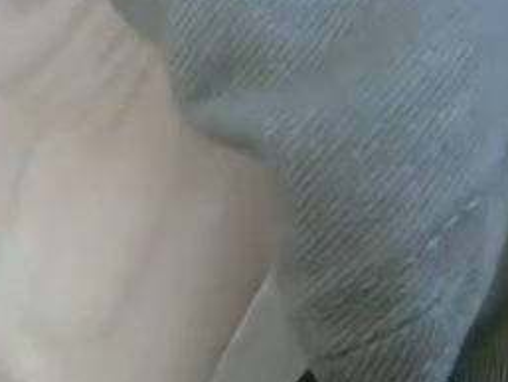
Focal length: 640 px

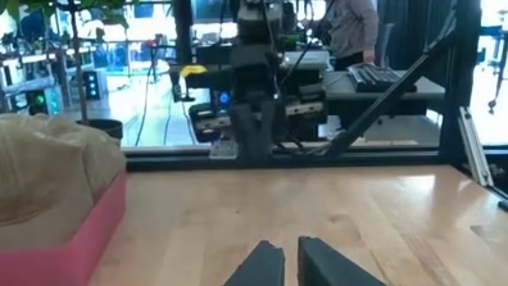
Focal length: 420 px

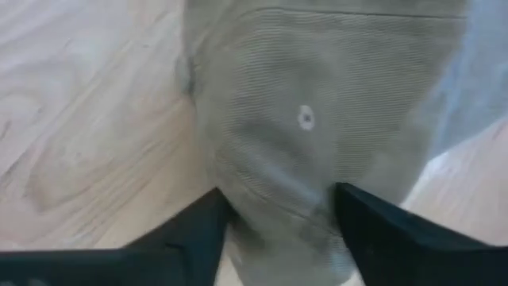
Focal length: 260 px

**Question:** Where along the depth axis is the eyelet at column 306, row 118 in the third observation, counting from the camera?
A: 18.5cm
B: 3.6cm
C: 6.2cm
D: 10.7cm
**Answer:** D

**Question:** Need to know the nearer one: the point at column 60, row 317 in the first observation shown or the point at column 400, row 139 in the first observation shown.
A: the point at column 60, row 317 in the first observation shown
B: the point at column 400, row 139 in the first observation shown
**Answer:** B

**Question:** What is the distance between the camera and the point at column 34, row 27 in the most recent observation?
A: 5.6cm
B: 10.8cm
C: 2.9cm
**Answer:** B

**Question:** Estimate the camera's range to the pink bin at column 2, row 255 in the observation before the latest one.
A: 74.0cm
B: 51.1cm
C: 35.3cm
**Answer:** C

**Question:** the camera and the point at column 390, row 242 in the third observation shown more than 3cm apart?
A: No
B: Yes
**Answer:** B

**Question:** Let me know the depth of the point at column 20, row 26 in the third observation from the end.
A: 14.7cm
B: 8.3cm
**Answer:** A

